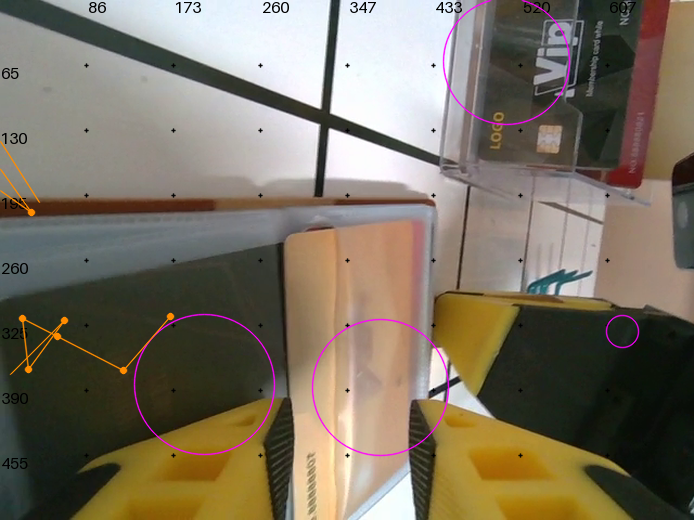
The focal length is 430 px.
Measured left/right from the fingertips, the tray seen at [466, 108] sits 48 millimetres to the right.
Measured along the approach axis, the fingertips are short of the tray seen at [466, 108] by 116 millimetres.
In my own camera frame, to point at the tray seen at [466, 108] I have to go up.
